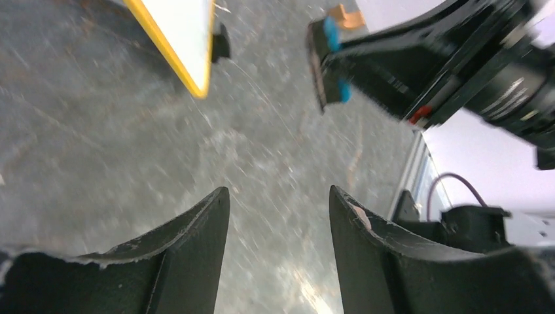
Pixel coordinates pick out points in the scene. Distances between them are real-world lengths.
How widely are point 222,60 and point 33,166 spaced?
17.6cm

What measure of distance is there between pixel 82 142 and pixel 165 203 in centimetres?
6.9

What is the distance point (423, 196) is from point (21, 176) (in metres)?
0.64

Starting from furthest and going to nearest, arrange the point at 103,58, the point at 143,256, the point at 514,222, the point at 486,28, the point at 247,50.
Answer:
the point at 514,222, the point at 247,50, the point at 103,58, the point at 486,28, the point at 143,256

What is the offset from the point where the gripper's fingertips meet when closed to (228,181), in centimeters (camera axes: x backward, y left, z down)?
(-10.8, 4.6, 0.3)

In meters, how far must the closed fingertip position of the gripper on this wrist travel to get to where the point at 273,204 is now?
0.14

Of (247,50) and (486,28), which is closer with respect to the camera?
(486,28)

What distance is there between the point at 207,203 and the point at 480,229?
40.1 cm

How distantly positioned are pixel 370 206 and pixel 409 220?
0.13 metres

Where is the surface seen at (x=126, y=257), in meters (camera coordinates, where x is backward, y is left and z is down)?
(-0.064, 0.036, 0.023)

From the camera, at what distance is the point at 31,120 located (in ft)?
0.54

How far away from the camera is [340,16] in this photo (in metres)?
0.45

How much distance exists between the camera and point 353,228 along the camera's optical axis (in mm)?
99

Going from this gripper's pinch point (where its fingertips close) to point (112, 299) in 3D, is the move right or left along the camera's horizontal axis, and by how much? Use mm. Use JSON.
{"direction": "left", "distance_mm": 30}

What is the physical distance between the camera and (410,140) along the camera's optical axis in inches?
24.51

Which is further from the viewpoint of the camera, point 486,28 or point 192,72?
point 192,72

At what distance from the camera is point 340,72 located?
0.24 metres

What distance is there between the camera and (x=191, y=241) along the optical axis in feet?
0.28

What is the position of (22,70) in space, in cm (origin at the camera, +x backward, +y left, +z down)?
(-16.5, 15.3, -5.1)

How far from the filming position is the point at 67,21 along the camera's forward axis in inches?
7.34

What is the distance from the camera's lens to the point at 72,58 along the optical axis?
0.18 m

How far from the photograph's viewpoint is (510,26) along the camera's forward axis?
15.9cm

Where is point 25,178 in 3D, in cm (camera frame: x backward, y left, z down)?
(-15.8, 14.5, 1.2)

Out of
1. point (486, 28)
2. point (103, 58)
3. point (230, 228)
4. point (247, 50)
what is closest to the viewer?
point (486, 28)

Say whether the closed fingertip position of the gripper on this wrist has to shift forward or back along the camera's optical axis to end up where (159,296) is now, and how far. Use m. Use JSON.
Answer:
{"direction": "back", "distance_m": 0.084}

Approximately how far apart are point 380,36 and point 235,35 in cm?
14.9

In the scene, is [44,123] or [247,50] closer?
[44,123]
